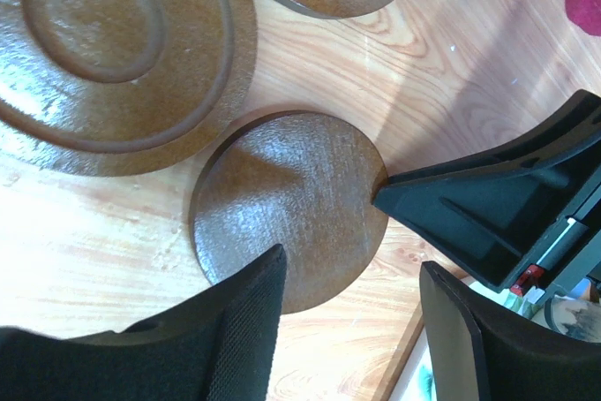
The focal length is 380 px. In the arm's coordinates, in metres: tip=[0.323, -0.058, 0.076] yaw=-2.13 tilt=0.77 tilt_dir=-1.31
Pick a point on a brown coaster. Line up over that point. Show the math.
Brown coaster: pixel (292, 177)
Going straight down, the gripper lands at: (293, 219)
Gap right in the image ≈ 0.000 m
Gap up in the image ≈ 0.022 m
Image right, in the arm's axes = (cos(yaw), sin(yaw)) = (cos(-2.13), sin(-2.13)) = (-0.531, -0.848)
Image up, in the arm's axes = (-sin(yaw), cos(yaw)) = (0.848, -0.531)
Move = gap right × image right + gap up × image up = 0.000 × (-0.531, -0.848) + 0.022 × (0.848, -0.531) = (0.019, -0.012) m
Goal = tip + move = (0.323, -0.058) + (0.019, -0.012) = (0.342, -0.070) m
Distance to move = √(0.019² + (-0.012)²) = 0.022 m
Lined up before the move (within 0.02 m)? 0.022 ≥ 0.02, so no
